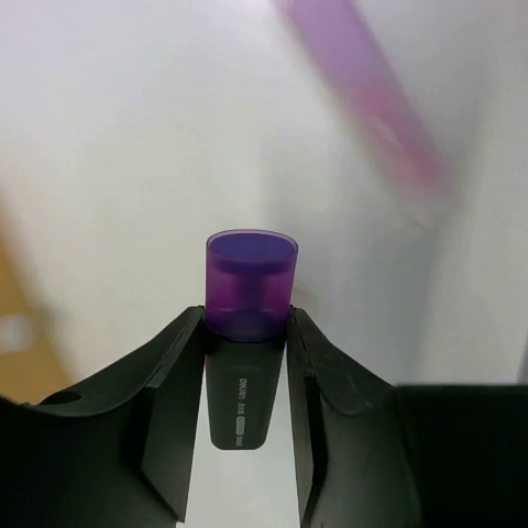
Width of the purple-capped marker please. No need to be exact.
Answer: 3 cm.
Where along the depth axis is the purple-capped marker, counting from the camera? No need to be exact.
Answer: 12 cm.
